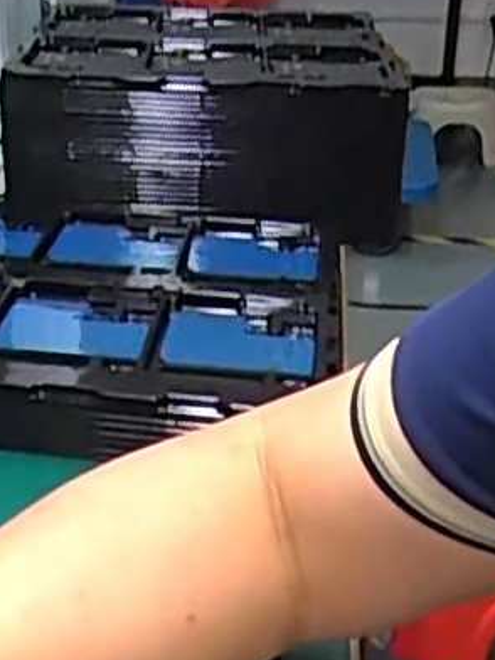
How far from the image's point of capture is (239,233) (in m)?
0.788

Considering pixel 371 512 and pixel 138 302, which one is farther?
pixel 138 302

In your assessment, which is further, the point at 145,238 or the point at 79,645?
the point at 145,238

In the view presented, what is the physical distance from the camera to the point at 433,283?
2.276 meters

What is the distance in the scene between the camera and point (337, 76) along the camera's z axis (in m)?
0.820

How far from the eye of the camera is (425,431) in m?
0.331

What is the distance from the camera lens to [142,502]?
368 millimetres

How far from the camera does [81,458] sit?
590mm

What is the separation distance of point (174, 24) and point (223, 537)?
68.3cm

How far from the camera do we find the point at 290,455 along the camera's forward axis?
387 millimetres

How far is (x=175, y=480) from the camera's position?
0.377 meters

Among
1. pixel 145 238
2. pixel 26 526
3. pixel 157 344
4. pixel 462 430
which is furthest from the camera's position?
pixel 145 238

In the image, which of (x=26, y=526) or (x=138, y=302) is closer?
(x=26, y=526)

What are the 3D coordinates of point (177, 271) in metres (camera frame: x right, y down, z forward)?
(-0.047, -0.039, 0.717)

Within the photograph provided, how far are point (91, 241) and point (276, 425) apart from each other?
1.294ft

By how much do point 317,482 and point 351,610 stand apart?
0.167 feet

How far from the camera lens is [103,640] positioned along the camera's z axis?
341 millimetres

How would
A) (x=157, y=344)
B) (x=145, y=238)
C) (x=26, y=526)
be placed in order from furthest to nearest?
(x=145, y=238), (x=157, y=344), (x=26, y=526)

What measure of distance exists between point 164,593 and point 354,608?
0.255 ft

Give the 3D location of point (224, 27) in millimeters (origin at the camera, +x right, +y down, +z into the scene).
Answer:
(-20, -271, 947)

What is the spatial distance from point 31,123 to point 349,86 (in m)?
0.240

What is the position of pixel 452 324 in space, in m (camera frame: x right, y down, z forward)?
(0.065, -0.002, 0.344)

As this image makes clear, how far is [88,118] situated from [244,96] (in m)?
0.119
